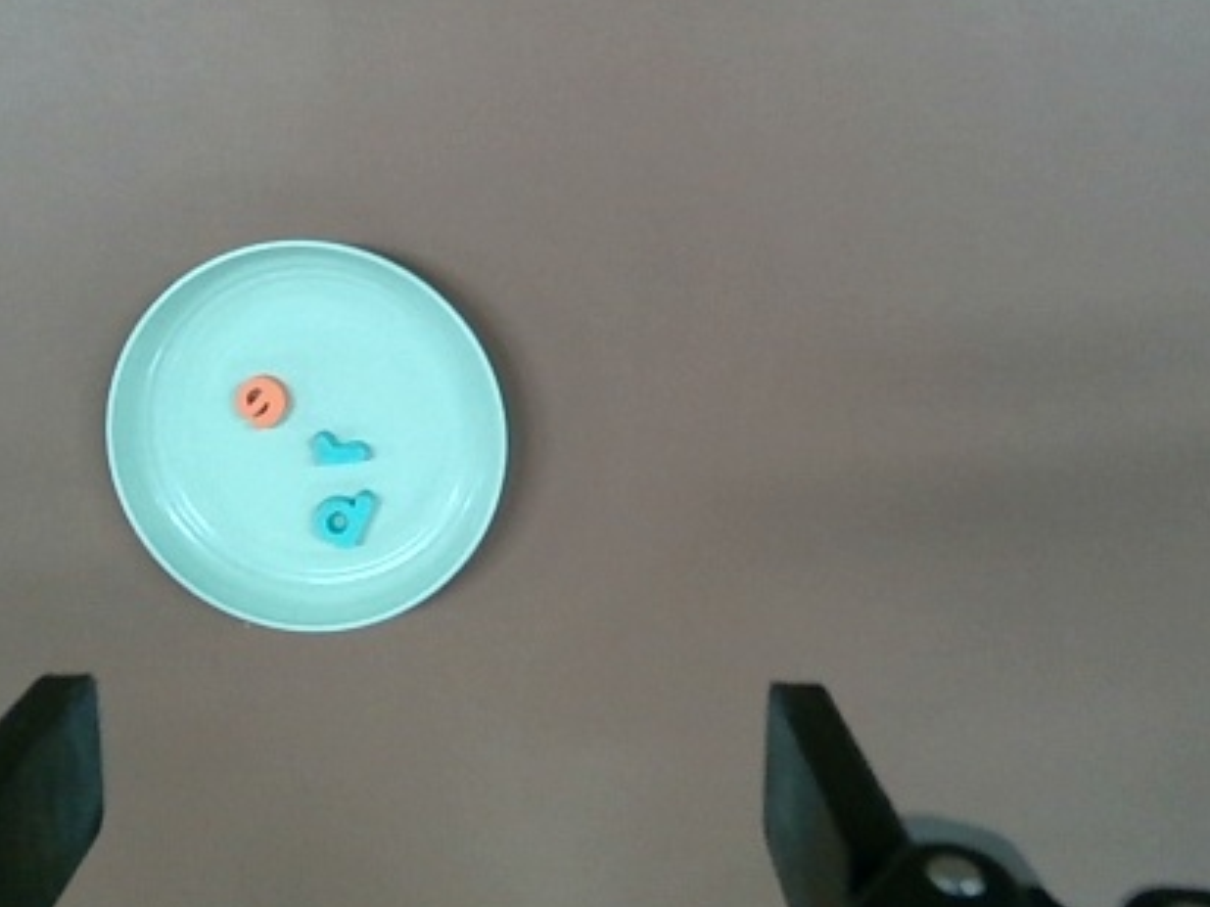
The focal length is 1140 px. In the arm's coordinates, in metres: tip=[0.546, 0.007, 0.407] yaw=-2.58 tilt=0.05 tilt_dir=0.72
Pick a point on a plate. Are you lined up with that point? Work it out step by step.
Plate: at (318, 512)
Going straight down, the gripper lands at: (526, 313)
Offset right in the image ≈ -0.107 m
Offset up in the image ≈ -0.101 m
Image right, in the arm's axes = (cos(yaw), sin(yaw)) = (cos(-2.58), sin(-2.58)) = (-0.846, -0.533)
Image up, in the arm's axes = (-sin(yaw), cos(yaw)) = (0.533, -0.846)
Move = offset right * image right + offset up * image up = -0.107 * (-0.846, -0.533) + (-0.101) * (0.533, -0.846) = (0.037, 0.142) m
New position = tip + move = (0.546, 0.007) + (0.037, 0.142) = (0.583, 0.149) m
Distance to move = sqrt(0.037^2 + 0.142^2) = 0.147 m
Lined up (within 0.02 m)? 0.147 >= 0.02, so no
